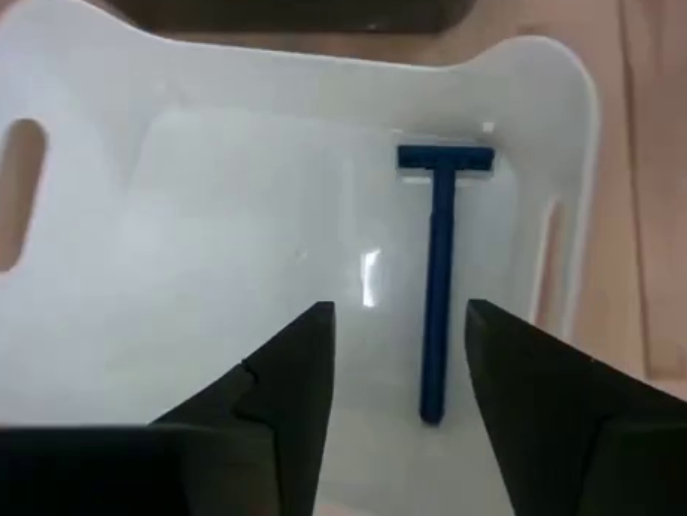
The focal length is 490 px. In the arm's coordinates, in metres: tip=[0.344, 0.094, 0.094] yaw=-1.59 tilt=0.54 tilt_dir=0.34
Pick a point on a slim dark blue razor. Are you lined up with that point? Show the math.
Slim dark blue razor: at (440, 278)
Going straight down, the gripper lands at: (435, 322)
Offset right in the image ≈ 0.003 m
Offset up in the image ≈ 0.018 m
Image right, in the arm's axes = (cos(yaw), sin(yaw)) = (cos(-1.59), sin(-1.59)) = (-0.019, -1.000)
Image up, in the arm's axes = (-sin(yaw), cos(yaw)) = (1.000, -0.019)
Move = offset right × image right + offset up × image up = 0.003 × (-0.019, -1.000) + 0.018 × (1.000, -0.019) = (0.018, -0.003) m
Target = tip + move = (0.344, 0.094) + (0.018, -0.003) = (0.362, 0.091) m
Length of the move = √(0.018² + (-0.003)²) = 0.018 m
Lined up (within 0.02 m)? 0.018 < 0.02, so yes
